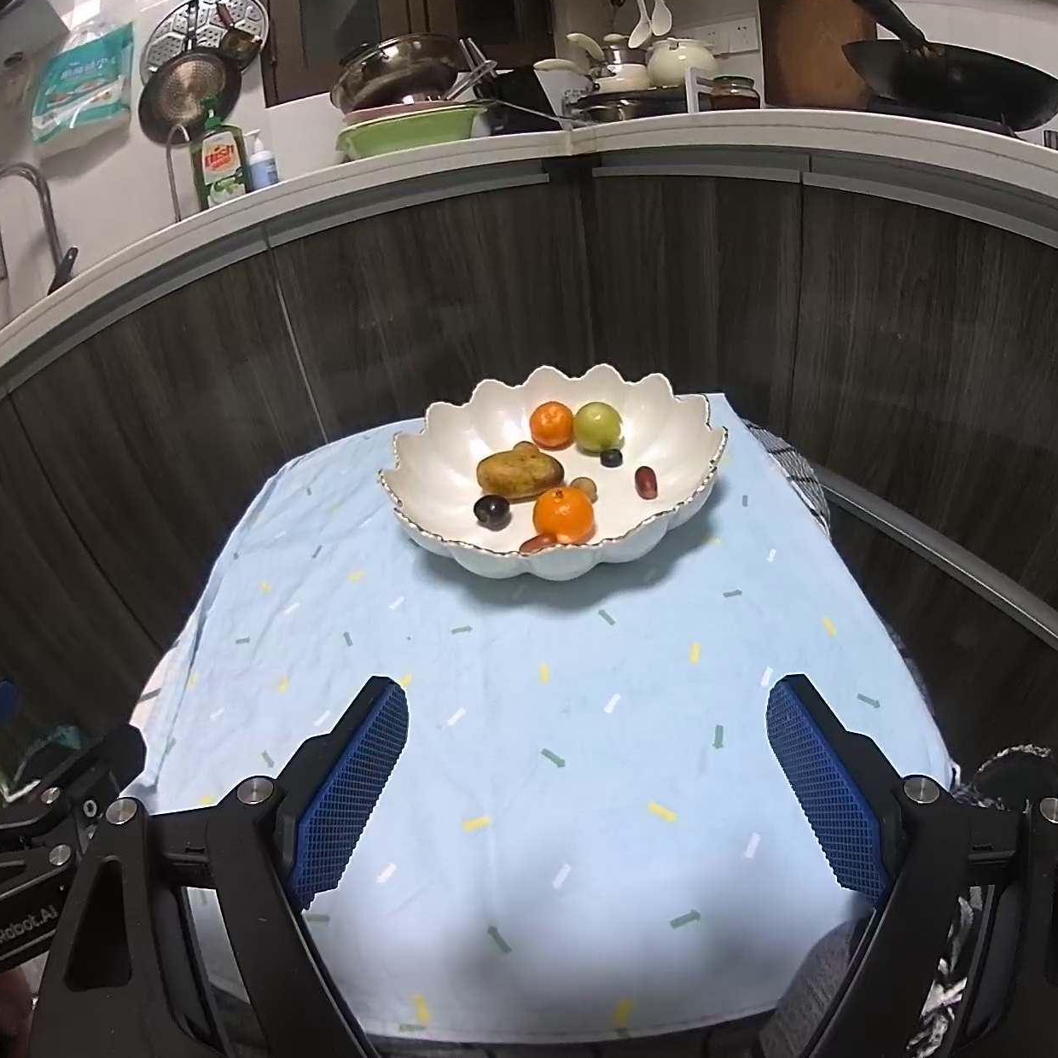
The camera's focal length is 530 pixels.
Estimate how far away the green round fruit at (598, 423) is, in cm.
51.0
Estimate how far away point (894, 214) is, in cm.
33.9
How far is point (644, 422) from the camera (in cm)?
50.5
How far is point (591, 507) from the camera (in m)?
0.406
